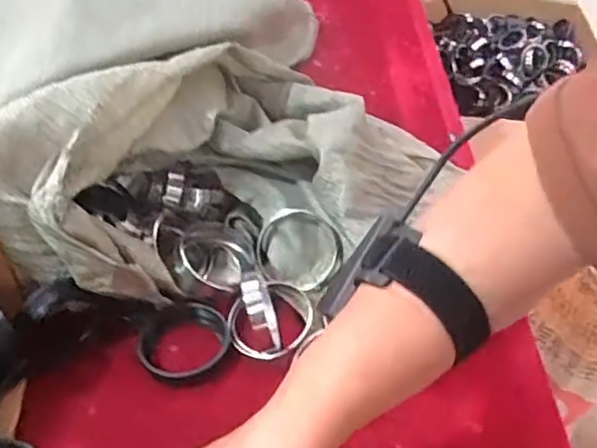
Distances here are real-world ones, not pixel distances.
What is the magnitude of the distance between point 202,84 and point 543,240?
1.244 feet

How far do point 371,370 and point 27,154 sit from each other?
0.339m

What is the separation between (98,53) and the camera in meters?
0.628

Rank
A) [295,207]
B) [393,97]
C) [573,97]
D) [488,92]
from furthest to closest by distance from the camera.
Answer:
[488,92] → [393,97] → [295,207] → [573,97]

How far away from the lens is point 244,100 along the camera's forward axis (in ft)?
1.951

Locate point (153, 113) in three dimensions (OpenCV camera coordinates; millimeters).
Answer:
(-120, -92, 515)

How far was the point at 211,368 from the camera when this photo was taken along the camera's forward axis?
1.595ft

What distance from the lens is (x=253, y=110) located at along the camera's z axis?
589 millimetres

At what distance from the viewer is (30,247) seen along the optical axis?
0.473 m

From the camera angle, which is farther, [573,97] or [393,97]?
[393,97]

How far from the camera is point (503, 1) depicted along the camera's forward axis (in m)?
1.940

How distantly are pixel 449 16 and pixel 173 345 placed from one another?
5.660 feet

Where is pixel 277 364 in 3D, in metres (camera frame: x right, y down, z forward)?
(-0.016, 0.109, 0.481)

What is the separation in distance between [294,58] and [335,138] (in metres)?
0.361

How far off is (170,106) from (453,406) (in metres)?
0.335

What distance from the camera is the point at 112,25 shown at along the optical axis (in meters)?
0.658

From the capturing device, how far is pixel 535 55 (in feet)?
5.334

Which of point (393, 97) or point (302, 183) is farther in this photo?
point (393, 97)

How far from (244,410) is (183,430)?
4.6cm

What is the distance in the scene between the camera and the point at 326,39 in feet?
2.932

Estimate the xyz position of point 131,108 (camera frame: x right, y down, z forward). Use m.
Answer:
(-0.128, -0.089, 0.477)

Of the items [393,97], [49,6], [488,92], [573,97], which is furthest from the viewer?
[488,92]

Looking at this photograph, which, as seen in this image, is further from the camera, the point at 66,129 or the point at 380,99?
the point at 380,99
